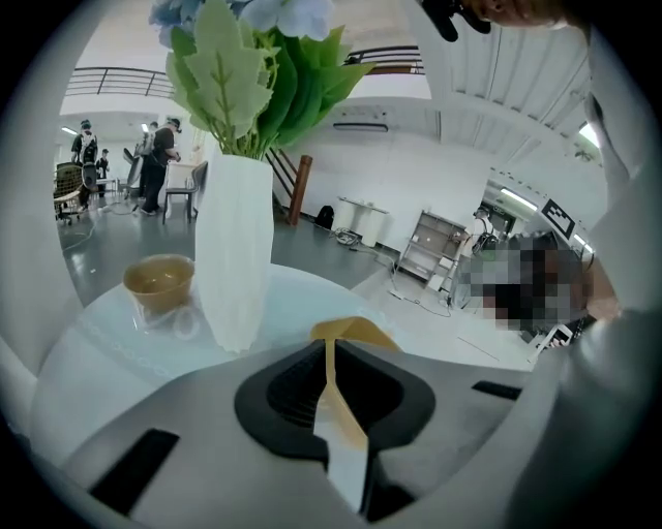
Less than 600 millimeters from the camera: is that where the surface at column 187, row 245 is? True or false?
False
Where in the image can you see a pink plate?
No pink plate in this image
